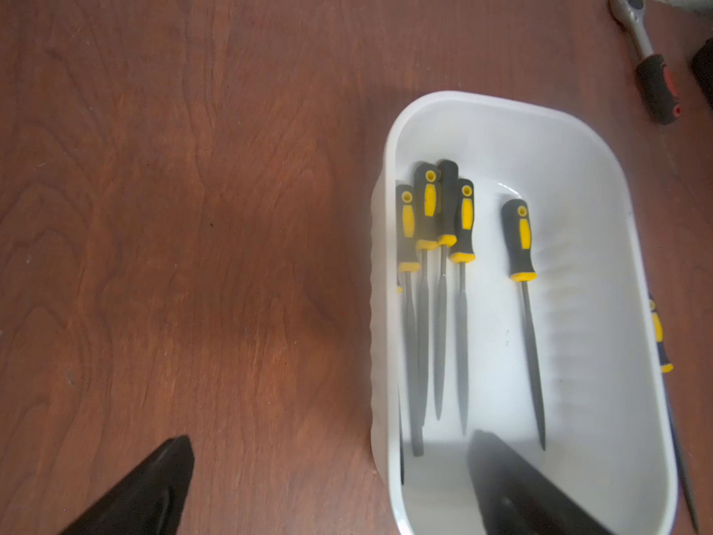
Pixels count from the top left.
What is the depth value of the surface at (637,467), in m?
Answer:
0.190
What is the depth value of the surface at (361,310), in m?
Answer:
0.216
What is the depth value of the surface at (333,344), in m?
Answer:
0.207
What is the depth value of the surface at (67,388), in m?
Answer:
0.165
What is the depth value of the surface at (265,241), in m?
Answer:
0.210
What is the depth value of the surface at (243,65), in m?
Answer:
0.233
